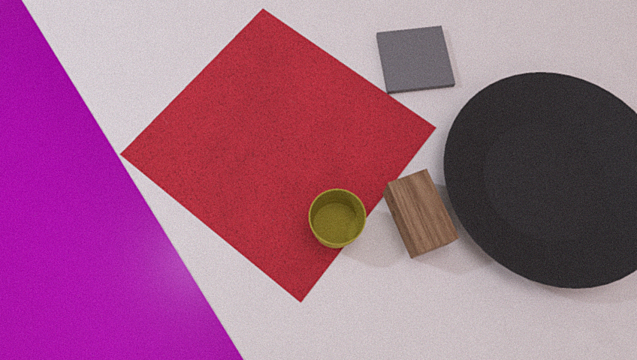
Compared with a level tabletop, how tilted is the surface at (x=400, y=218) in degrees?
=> 89
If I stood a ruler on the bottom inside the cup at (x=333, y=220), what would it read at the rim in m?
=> 0.040
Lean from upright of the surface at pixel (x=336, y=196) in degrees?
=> 5
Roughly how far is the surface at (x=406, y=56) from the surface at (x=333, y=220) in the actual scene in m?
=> 0.221
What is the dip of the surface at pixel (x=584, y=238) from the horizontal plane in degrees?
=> 27
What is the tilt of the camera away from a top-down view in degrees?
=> 17
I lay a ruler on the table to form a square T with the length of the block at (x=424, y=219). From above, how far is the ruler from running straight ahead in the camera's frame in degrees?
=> 69
